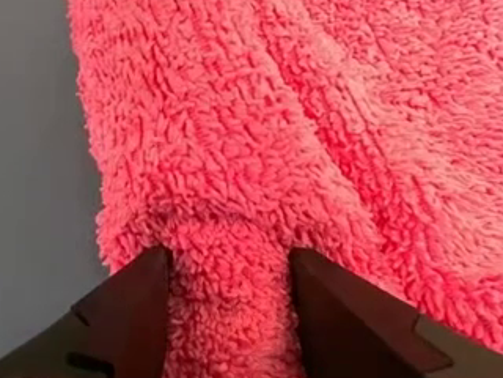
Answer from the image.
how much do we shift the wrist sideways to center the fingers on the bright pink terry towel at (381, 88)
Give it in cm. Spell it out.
four centimetres right
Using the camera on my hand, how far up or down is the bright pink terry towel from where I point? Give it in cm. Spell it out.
three centimetres up
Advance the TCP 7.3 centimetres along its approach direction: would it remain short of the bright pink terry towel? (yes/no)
no
